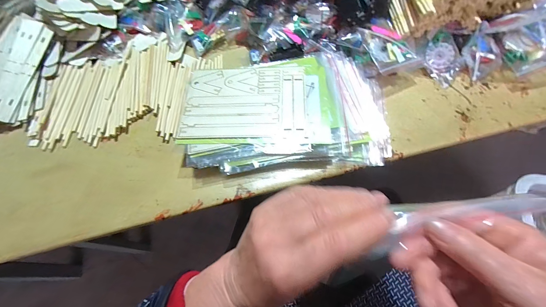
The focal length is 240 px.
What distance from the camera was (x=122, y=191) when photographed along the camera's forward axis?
0.339 metres

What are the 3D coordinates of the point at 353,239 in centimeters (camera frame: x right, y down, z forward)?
(5.2, 5.5, 15.3)

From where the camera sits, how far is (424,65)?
40.0cm

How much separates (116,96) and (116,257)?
2.778 ft

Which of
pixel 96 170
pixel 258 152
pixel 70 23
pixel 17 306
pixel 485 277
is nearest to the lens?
pixel 485 277

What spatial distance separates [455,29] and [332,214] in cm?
43.4

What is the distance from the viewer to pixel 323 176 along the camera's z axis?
341 mm

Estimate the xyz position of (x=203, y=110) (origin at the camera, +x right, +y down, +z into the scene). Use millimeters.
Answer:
(-102, -62, 351)

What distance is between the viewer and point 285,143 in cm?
31.8

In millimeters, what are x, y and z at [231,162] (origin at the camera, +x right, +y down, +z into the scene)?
(-56, 12, 327)

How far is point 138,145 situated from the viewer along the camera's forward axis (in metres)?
0.373

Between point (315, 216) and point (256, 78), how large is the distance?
26.6 centimetres

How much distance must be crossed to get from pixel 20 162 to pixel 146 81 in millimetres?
224

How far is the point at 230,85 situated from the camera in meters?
0.371

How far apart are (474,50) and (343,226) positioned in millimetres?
436

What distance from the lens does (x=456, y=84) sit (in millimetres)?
399

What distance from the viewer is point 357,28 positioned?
39.3 centimetres

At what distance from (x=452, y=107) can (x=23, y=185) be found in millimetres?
664

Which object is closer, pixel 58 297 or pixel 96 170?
pixel 96 170

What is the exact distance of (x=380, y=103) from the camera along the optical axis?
15.23 inches

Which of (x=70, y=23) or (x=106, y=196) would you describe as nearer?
(x=106, y=196)

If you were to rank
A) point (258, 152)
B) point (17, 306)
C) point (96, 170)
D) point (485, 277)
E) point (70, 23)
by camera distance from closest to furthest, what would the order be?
point (485, 277), point (258, 152), point (96, 170), point (70, 23), point (17, 306)
